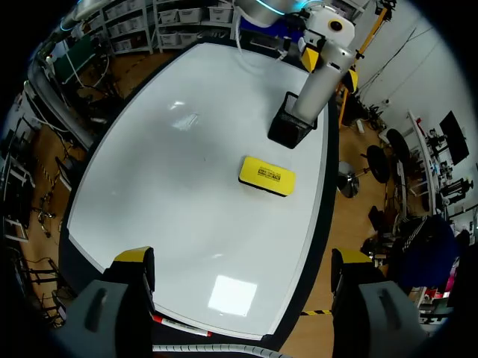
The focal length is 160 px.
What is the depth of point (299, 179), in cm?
33.9
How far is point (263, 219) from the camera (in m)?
0.30
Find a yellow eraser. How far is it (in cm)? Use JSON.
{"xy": [259, 174], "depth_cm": 29.9}
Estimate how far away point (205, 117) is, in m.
0.35
